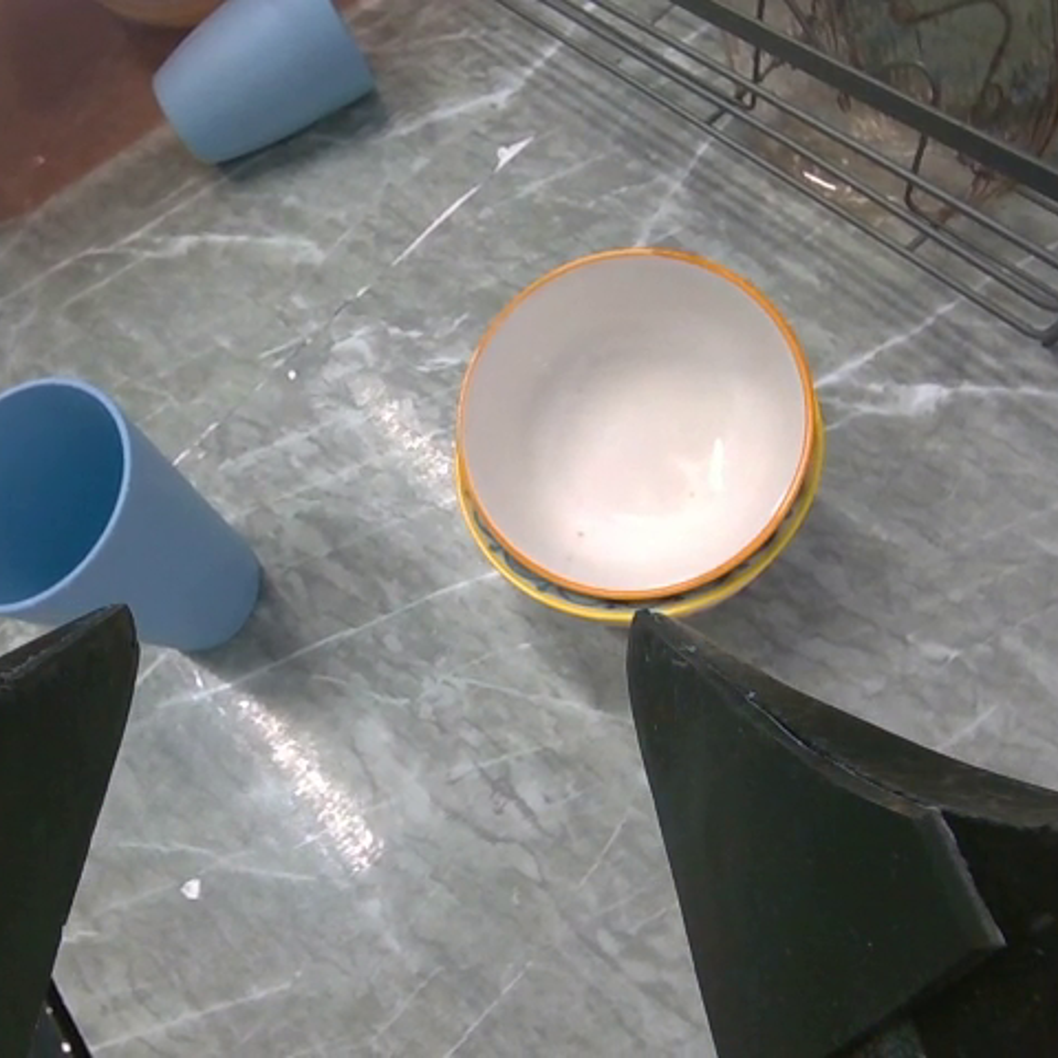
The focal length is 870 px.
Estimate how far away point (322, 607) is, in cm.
39.2
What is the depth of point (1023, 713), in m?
0.301
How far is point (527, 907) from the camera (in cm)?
32.6
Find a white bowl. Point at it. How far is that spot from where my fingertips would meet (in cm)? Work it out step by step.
Where the fingertips would meet: at (375, 632), depth ≈ 14.9 cm
White bowl: at (638, 439), depth ≈ 30.2 cm
Ahead = object depth − fingertip depth = 30.2 − 14.9 = 15.3 cm
Right of the fingertips ≈ 8.6 cm
Down from the fingertips ≈ -4.8 cm
Straight-line distance = √(ahead² + right² + down²) = √(15.3² + 8.6² + (-4.8)²) = 18.2 cm
